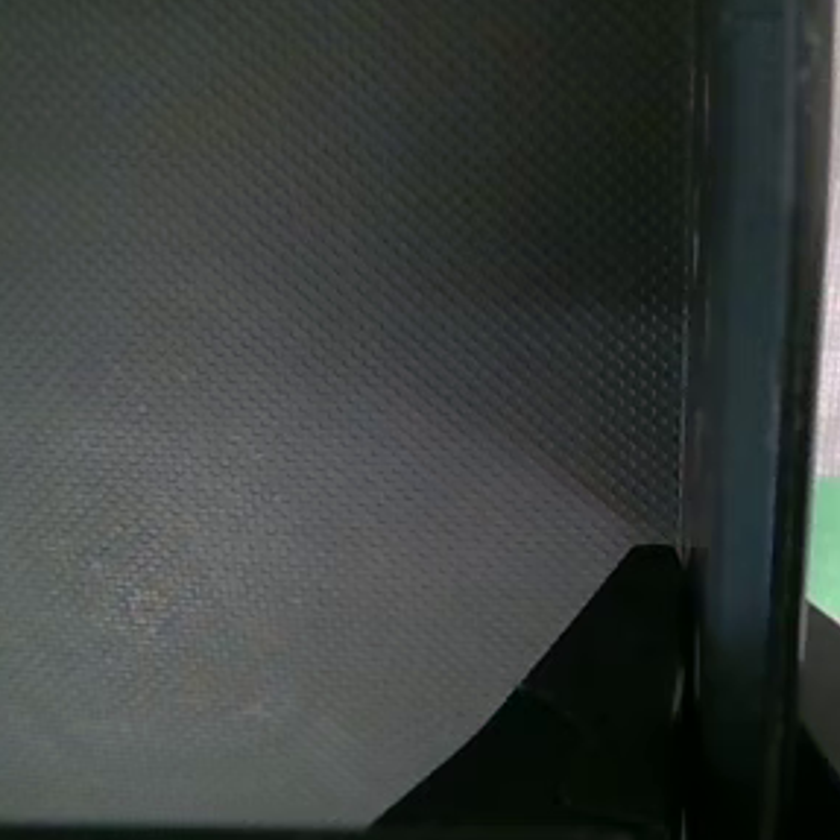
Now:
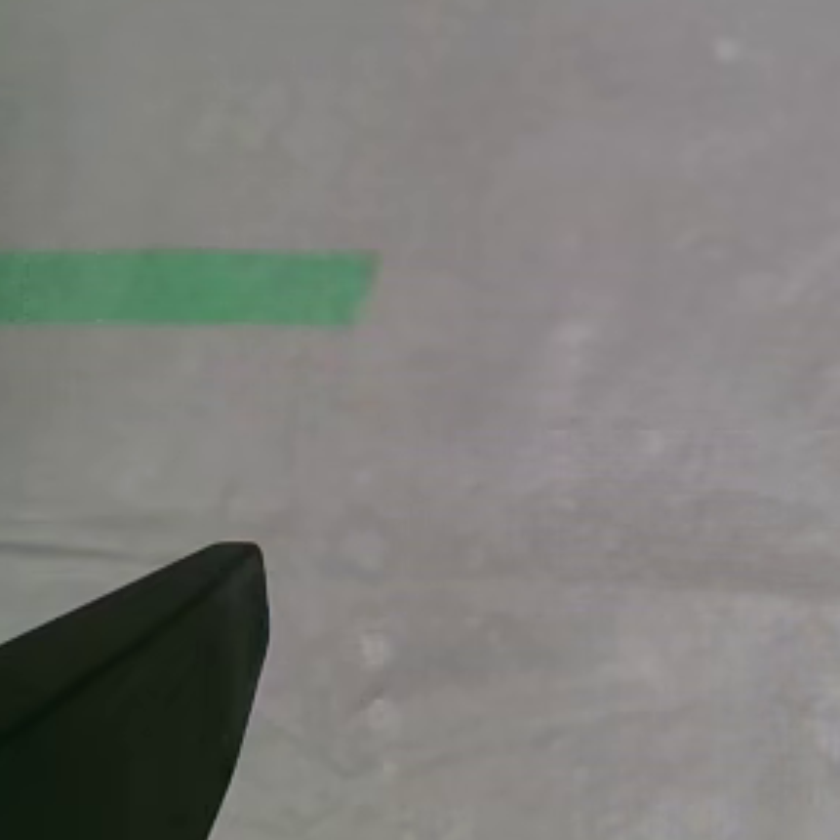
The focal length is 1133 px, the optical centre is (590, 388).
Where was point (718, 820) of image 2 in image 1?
out of view
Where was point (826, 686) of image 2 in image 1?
out of view
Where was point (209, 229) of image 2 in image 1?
out of view
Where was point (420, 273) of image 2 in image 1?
out of view
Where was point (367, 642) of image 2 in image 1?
out of view
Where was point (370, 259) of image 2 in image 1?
out of view
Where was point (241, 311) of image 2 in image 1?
out of view
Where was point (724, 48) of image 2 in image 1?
out of view
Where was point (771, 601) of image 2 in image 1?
out of view
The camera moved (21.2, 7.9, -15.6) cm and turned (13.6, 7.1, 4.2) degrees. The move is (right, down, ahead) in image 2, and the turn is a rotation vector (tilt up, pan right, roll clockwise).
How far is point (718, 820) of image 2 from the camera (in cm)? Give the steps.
Match in image 1: out of view, so can't triangulate
Estimated depth ≈ 30.2 cm
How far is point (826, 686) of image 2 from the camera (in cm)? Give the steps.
Match in image 1: out of view, so can't triangulate
Estimated depth ≈ 29.9 cm
